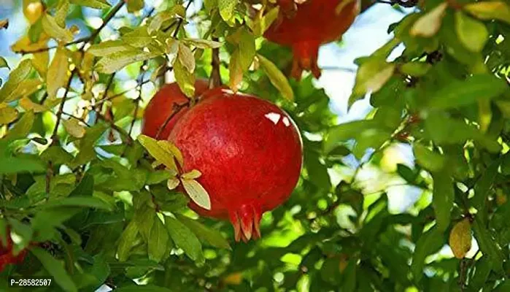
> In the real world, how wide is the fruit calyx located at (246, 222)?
about 0.8 inches
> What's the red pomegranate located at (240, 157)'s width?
about 3.2 inches
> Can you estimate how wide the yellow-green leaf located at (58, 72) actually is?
about 0.6 inches
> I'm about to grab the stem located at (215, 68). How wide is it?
about 0.2 inches
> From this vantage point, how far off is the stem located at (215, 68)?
about 46.6 inches
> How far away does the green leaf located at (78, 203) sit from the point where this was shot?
about 32.8 inches
